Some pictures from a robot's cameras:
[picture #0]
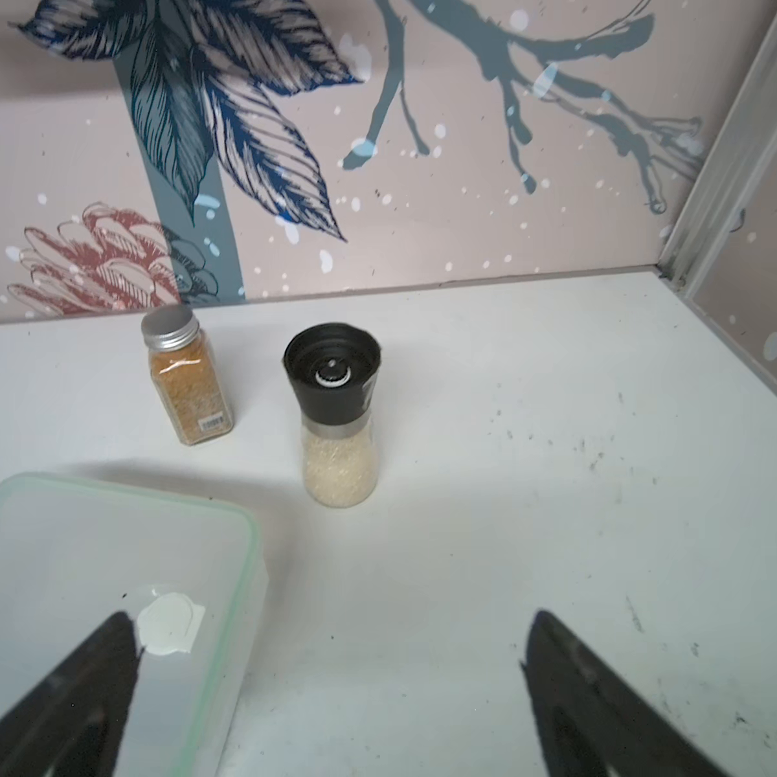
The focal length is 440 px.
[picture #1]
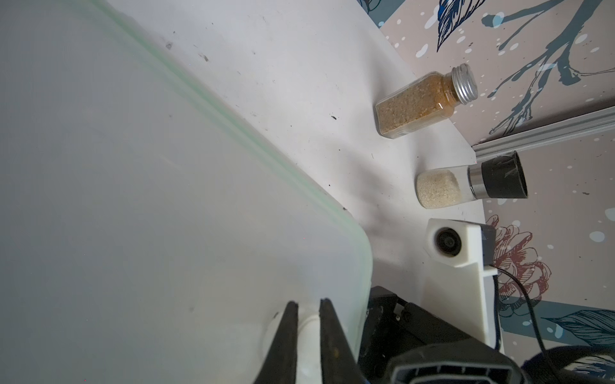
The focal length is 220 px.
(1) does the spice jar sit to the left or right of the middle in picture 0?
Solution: Left
